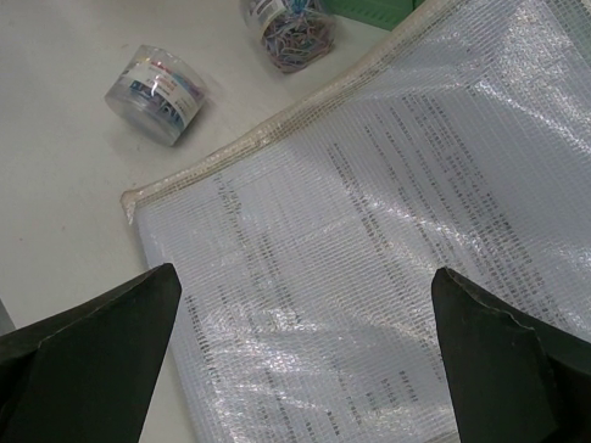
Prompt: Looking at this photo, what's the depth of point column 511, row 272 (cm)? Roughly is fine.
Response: The camera is 27 cm from point column 511, row 272.

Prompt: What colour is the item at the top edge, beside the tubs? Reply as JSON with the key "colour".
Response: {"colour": "green"}

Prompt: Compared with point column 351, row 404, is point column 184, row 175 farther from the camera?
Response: yes

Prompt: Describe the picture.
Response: Two dark gripper fingers reach over a translucent, ribbed mesh pouch or sheet with a beige edge, with two clear plastic tubs of small coloured items and part of a green object beyond it on a pale surface.

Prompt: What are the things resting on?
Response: A plain, pale flat surface

